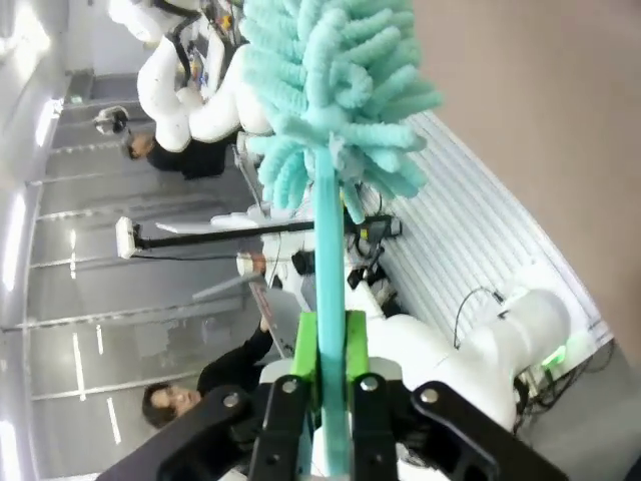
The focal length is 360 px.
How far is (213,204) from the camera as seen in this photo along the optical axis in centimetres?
406.8

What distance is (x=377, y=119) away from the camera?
0.128m

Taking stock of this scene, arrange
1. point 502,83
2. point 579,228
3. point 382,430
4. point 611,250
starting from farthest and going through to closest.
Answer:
1. point 502,83
2. point 579,228
3. point 611,250
4. point 382,430

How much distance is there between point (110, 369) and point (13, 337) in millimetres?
892

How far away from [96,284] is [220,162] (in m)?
1.576

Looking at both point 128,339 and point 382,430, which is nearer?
point 382,430

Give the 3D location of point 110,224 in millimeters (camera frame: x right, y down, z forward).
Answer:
(-2135, -233, 3248)

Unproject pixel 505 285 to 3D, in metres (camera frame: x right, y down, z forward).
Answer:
(0.406, 0.082, 0.722)

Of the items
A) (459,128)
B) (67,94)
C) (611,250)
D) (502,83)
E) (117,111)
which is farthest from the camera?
(67,94)

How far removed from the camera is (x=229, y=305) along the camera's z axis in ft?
11.147

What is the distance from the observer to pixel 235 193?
4288 mm

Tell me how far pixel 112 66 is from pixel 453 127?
20.706 ft

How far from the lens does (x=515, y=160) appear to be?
52.2 cm

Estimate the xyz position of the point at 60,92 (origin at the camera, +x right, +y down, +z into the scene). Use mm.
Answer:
(-3929, -2344, 4094)

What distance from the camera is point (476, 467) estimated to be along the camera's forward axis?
0.075 metres

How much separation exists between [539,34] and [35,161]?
4.593m

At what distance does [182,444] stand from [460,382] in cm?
41.7

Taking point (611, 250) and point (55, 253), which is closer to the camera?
point (611, 250)

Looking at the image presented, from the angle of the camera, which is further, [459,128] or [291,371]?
[459,128]

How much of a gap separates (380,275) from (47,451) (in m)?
2.652

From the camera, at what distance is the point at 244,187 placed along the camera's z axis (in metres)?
4.372

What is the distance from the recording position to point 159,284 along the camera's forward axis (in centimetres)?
316.2

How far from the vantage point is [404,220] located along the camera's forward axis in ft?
3.213
